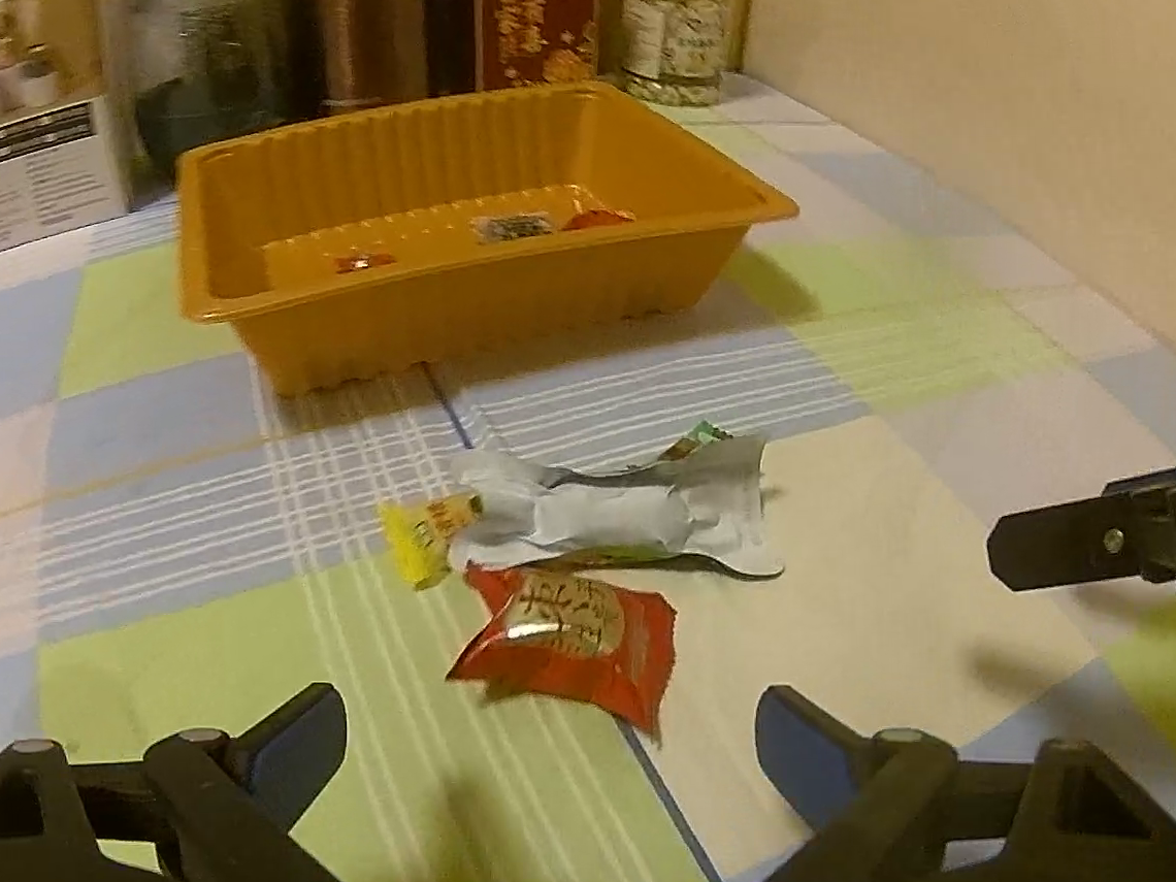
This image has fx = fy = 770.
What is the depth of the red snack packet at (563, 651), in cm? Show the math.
True size ≈ 3.6 cm
Edge pixels: (553, 698), (580, 577)
Size in pixels = √((580 − 553)² + (698 − 577)²) = 124 px
Depth = focal length × true size ÷ size in pixels = 770 × 3.6 ÷ 124 = 22.4 cm
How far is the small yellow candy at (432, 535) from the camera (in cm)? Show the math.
True size ≈ 2.8 cm
Edge pixels: (427, 501), (439, 583)
Size in pixels = √((439 − 427)² + (583 − 501)²) = 83 px
Depth = focal length × true size ÷ size in pixels = 770 × 2.8 ÷ 83 = 26.0 cm
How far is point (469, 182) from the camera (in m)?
0.44
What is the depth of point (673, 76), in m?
0.59
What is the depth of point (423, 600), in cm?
24.6
